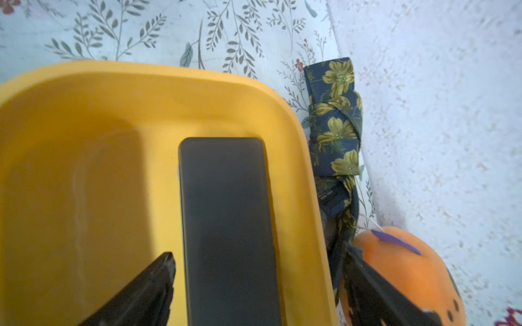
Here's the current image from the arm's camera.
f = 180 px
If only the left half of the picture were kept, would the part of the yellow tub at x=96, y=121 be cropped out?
no

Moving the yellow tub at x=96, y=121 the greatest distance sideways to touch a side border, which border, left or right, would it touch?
right

